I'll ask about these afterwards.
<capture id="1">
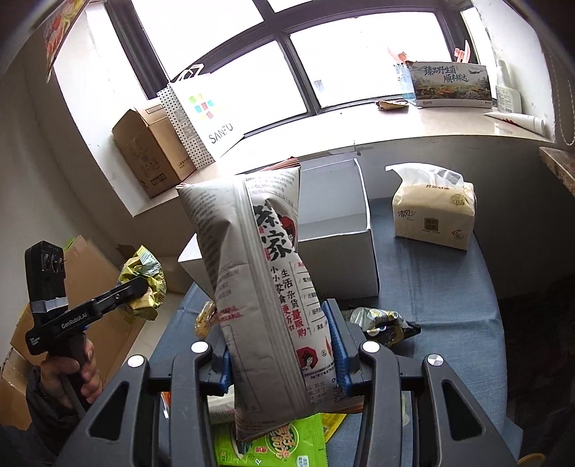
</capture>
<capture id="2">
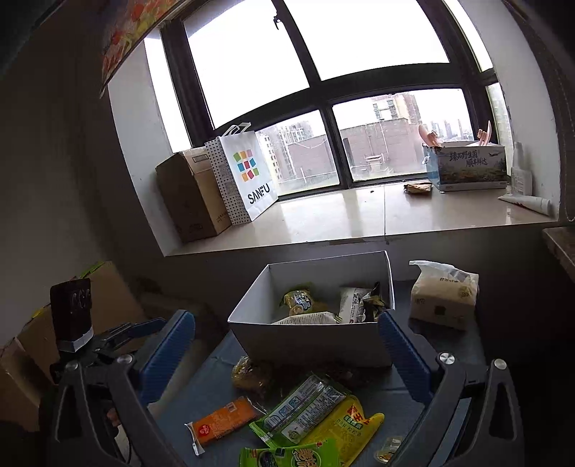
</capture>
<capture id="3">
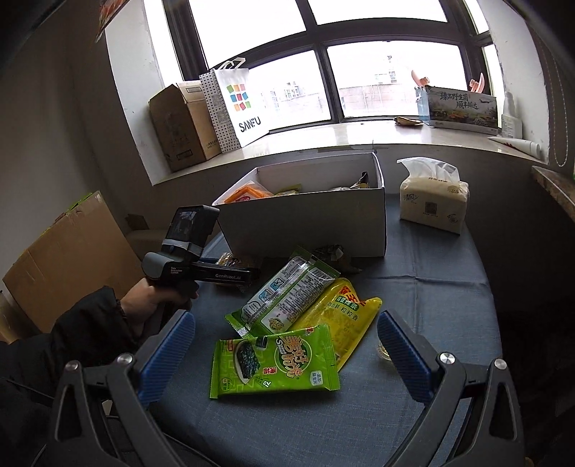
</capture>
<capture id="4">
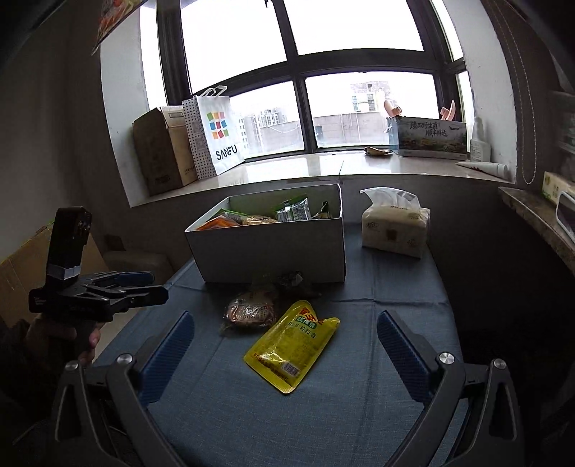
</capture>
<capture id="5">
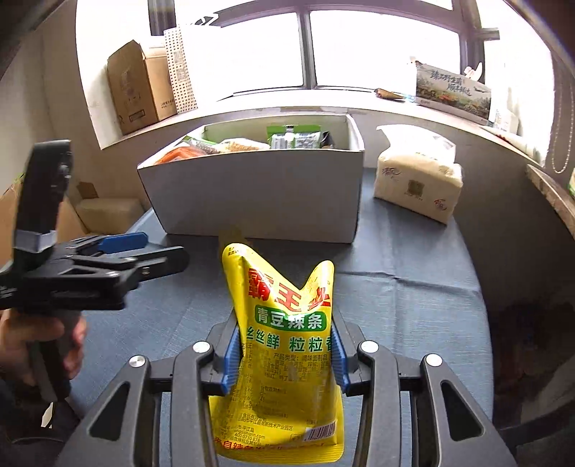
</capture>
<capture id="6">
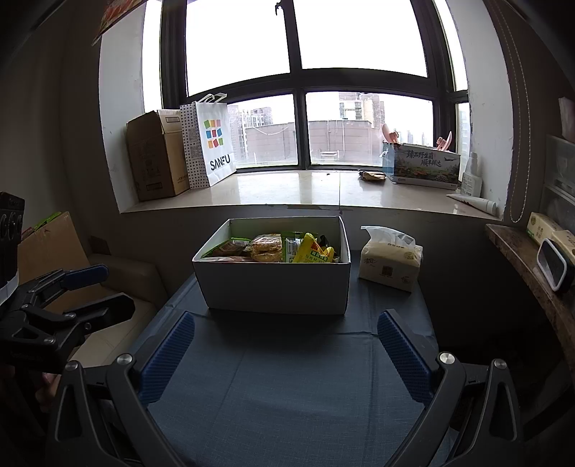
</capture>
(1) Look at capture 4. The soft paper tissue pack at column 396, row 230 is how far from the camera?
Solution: As far as I can tell, the soft paper tissue pack at column 396, row 230 is 38.9cm from the camera.
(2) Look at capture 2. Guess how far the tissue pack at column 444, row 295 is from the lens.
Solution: From where the picture was taken, the tissue pack at column 444, row 295 is about 31.5cm away.
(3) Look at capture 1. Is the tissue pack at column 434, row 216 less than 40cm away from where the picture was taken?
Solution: yes
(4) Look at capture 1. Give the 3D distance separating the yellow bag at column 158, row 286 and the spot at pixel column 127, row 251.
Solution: The distance of the yellow bag at column 158, row 286 from the spot at pixel column 127, row 251 is about 117.9cm.
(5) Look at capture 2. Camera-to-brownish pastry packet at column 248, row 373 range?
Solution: The brownish pastry packet at column 248, row 373 is at a depth of 37.4cm.
